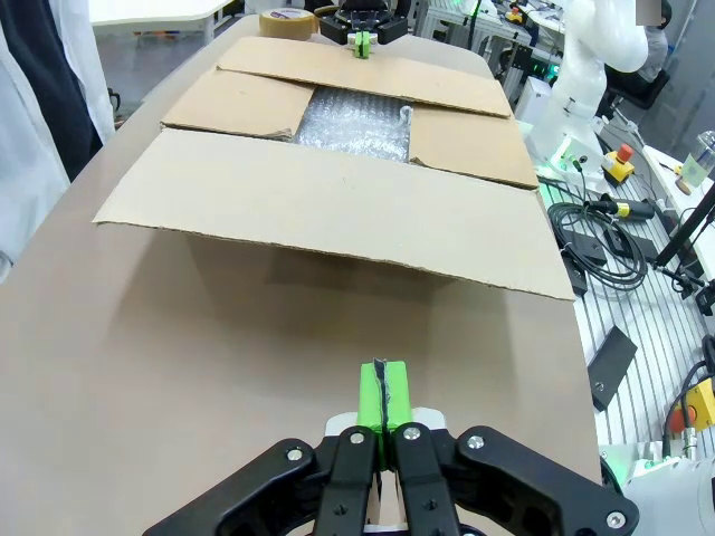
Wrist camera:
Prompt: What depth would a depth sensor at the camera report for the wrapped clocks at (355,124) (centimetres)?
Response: 40

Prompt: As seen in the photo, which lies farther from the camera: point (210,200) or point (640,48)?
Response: point (640,48)

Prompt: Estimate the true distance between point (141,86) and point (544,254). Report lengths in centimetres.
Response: 289

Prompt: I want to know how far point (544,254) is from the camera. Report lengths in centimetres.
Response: 28

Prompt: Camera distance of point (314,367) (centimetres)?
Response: 32

